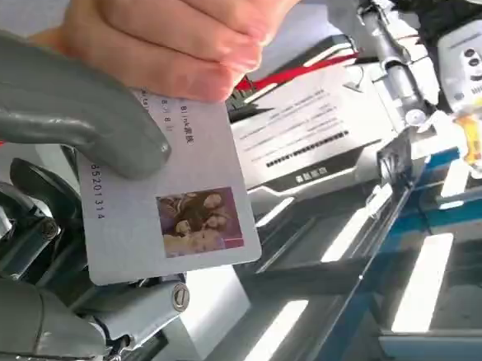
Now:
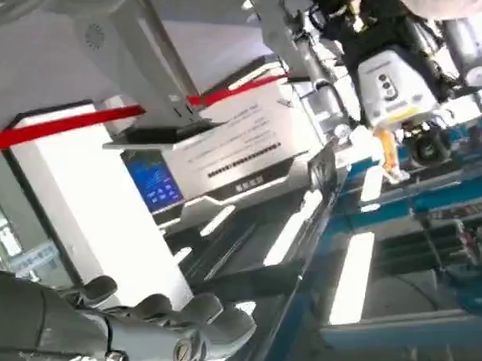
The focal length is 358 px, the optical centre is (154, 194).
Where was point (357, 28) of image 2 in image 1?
out of view
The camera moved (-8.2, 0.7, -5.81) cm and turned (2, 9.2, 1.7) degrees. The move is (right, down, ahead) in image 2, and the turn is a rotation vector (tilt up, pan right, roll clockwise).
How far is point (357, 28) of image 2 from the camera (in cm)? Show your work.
Same point in image 1: out of view, so can't triangulate
Estimated depth ~ 172.8 cm
